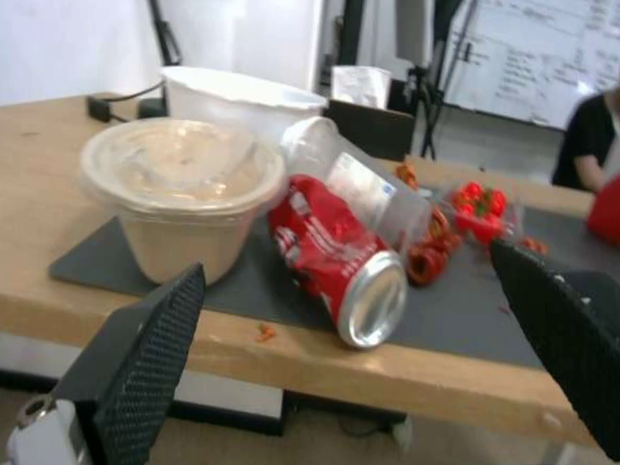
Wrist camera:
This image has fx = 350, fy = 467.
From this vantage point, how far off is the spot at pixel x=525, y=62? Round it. 8 feet
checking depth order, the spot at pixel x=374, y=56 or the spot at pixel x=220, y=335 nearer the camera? the spot at pixel x=220, y=335
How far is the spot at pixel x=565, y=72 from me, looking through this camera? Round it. 8 feet
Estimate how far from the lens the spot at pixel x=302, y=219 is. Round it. 1 foot
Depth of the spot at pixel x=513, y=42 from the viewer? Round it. 8 feet
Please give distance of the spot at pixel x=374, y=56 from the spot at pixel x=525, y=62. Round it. 4 feet
